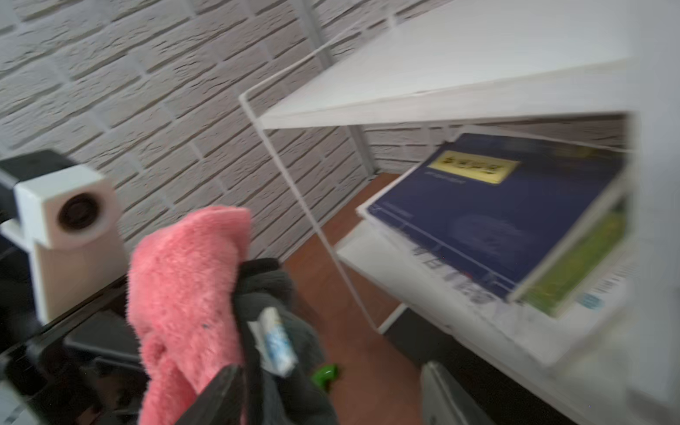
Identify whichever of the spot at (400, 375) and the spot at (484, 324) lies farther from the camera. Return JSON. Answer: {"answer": "spot at (400, 375)"}
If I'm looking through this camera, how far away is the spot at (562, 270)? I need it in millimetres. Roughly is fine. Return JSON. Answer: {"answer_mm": 195}
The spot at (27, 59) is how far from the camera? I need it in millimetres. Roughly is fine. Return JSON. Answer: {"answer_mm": 512}
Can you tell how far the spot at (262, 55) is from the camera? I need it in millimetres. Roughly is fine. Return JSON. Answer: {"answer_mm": 736}
